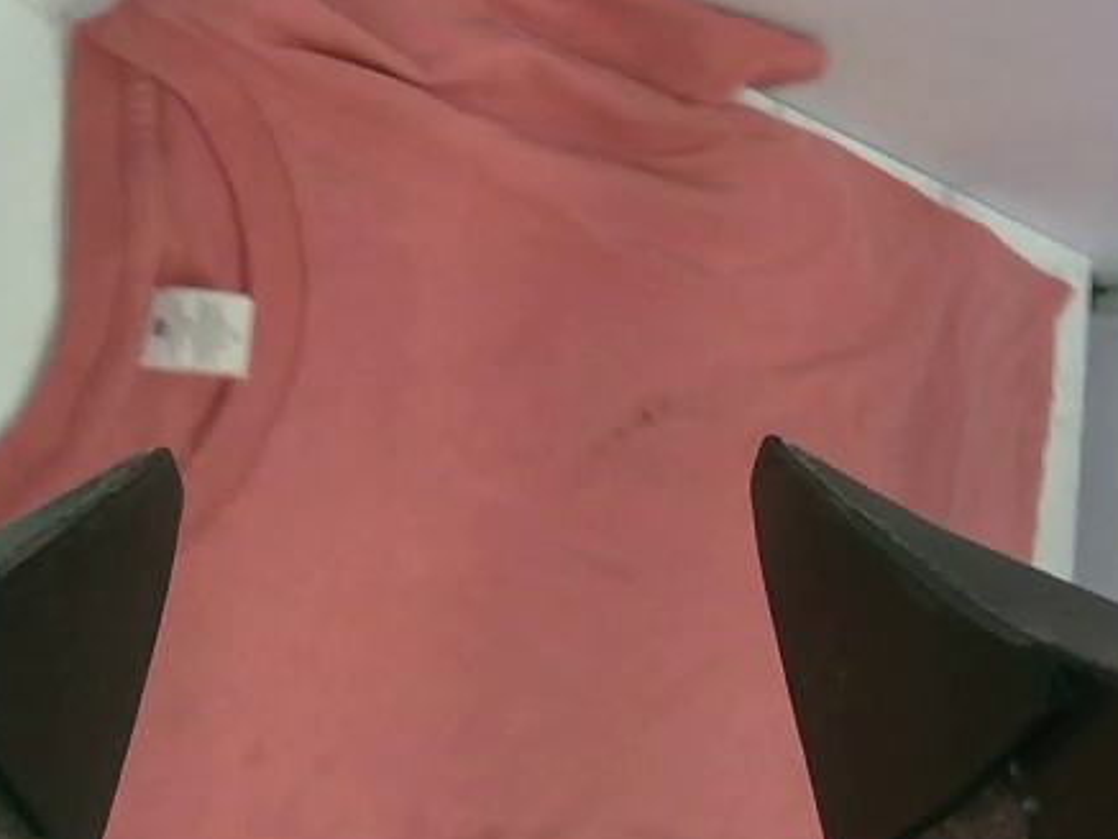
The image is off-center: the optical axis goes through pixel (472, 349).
Q: Could you estimate the x, y, z coordinates of the white label relative to the camera? I'd like them in inches, and the axes are x forward, y left, z up.
A: (12.8, 3.5, 0.2)
